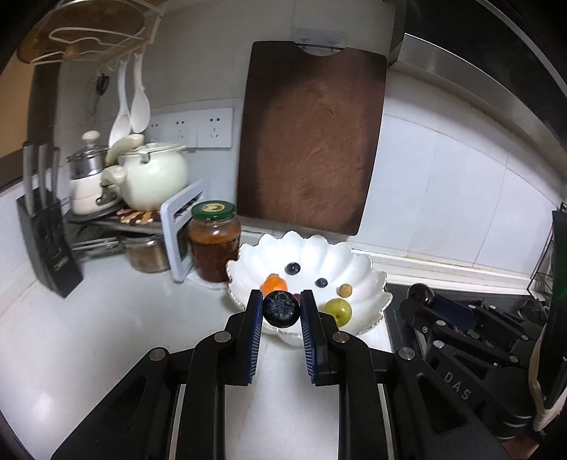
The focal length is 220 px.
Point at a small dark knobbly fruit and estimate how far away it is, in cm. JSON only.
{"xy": [280, 307], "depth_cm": 11.4}
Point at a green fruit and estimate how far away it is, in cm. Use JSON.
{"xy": [339, 309], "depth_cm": 32.0}
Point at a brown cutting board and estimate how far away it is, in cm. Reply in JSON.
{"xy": [312, 117], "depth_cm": 36.1}
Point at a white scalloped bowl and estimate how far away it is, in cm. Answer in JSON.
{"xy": [319, 259], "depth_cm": 47.9}
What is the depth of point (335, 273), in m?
0.459
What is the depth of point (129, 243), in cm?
36.1
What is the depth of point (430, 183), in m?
0.393
